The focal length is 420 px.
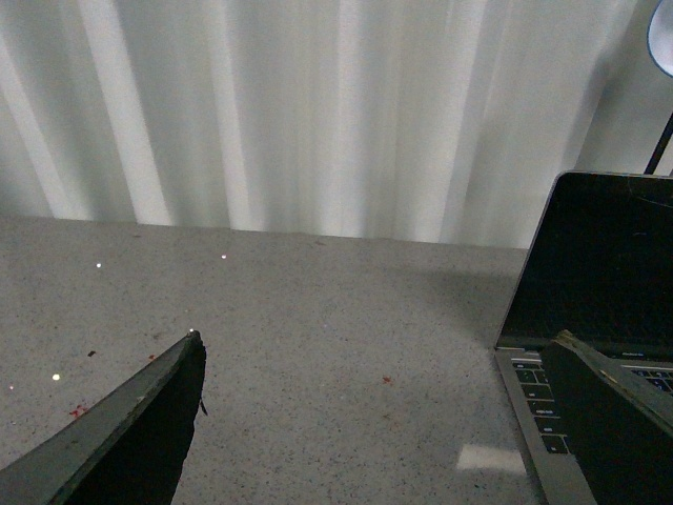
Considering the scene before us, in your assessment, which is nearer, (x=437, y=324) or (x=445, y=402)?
(x=445, y=402)

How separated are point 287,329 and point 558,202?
0.292 meters

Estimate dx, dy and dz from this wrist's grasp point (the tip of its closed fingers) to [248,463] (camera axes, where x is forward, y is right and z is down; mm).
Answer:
(225, -78, 139)

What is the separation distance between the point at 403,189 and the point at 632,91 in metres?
0.306

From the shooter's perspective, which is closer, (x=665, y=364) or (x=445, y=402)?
(x=445, y=402)

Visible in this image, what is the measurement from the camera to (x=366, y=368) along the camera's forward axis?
1.374 feet

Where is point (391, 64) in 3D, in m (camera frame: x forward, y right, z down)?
(0.524, 0.069, -0.243)

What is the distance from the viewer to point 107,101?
0.569 metres

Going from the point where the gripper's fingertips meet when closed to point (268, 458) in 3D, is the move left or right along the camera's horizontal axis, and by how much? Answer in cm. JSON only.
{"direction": "left", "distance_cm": 6.3}

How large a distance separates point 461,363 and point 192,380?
38.5 cm

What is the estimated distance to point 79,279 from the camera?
1.725ft

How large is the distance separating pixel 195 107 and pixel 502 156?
17.12 inches

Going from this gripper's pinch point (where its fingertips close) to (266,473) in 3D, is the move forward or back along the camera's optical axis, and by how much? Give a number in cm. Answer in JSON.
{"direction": "forward", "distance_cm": 21.8}

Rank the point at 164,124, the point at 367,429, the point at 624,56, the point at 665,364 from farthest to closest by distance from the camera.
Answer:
the point at 164,124 > the point at 624,56 > the point at 665,364 > the point at 367,429

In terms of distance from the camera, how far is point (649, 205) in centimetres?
32.1

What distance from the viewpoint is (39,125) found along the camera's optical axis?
22.97 inches

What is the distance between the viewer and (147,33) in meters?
0.524

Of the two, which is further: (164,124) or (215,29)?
(164,124)

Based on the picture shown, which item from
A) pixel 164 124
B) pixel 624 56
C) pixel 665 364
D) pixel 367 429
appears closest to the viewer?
pixel 367 429

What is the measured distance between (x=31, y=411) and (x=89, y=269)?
0.228 meters

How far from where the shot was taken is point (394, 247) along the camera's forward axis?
0.630 meters

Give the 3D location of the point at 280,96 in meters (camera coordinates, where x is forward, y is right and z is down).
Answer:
(0.560, -0.075, -0.217)

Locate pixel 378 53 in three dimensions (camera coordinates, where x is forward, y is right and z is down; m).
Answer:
(0.514, 0.051, -0.253)

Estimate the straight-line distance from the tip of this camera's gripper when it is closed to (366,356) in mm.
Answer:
342

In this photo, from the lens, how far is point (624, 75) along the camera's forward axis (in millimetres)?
506

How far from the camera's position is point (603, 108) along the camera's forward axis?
53.1cm

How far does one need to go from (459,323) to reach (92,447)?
0.461 meters
